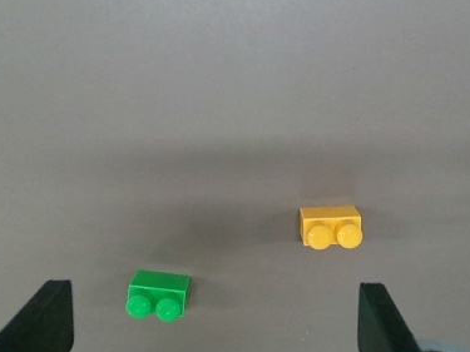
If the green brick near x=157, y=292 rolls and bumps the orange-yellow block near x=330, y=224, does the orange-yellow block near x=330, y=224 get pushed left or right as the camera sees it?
right
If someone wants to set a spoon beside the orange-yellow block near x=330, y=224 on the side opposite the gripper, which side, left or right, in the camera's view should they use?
right
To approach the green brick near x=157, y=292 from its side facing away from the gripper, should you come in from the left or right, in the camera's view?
left
